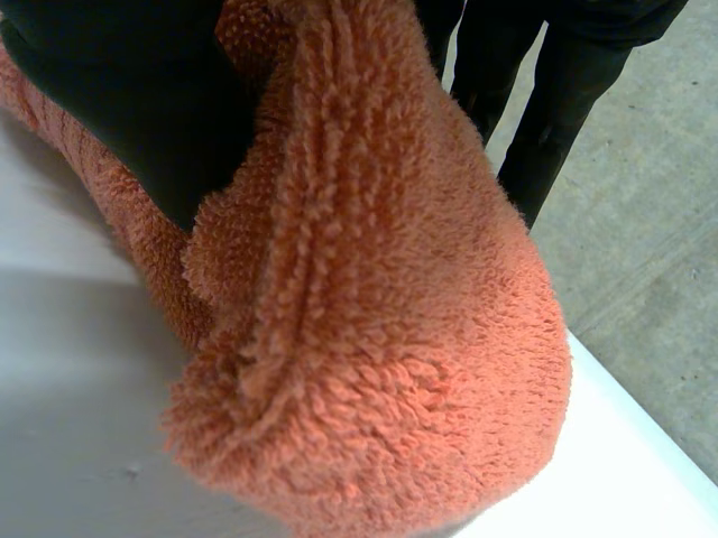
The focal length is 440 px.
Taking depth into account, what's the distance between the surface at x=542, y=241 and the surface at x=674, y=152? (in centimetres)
18.7 cm
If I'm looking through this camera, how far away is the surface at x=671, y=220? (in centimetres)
53.1 cm
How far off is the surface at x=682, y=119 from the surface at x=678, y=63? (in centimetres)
7.7 cm
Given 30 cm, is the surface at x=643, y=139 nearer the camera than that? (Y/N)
N
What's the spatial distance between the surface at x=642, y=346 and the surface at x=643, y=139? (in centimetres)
26.5 cm
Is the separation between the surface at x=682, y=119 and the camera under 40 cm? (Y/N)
N
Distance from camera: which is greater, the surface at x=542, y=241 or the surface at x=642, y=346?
the surface at x=542, y=241
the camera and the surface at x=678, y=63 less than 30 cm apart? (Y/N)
N
